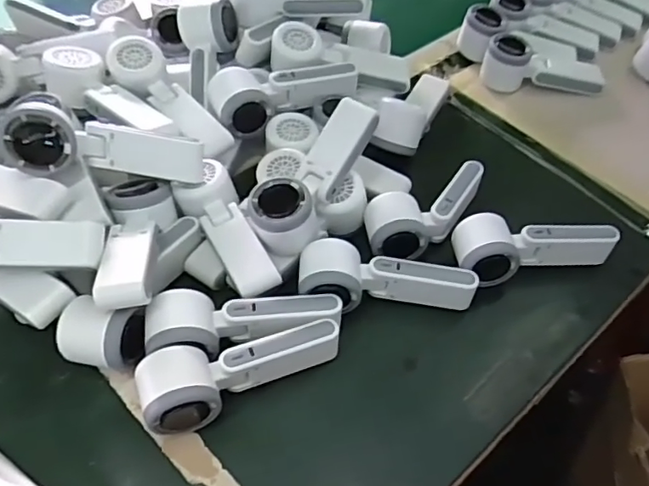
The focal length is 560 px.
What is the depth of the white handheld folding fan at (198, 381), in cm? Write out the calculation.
Opposite edges: (136, 388), (337, 353)
Real span ≈ 17.1 cm
Span in pixels = √((337 - 136)² + (388 - 353)²) = 204 px
Distance from the camera = focal length × real span / span in pixels = 560 × 17.1 / 204 = 46.9 cm
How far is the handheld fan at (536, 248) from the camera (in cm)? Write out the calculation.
Opposite edges: (456, 259), (616, 227)
Real span ≈ 16.9 cm
Span in pixels = √((616 - 456)² + (259 - 227)²) = 163 px
Distance from the camera = focal length × real span / span in pixels = 560 × 16.9 / 163 = 58.1 cm
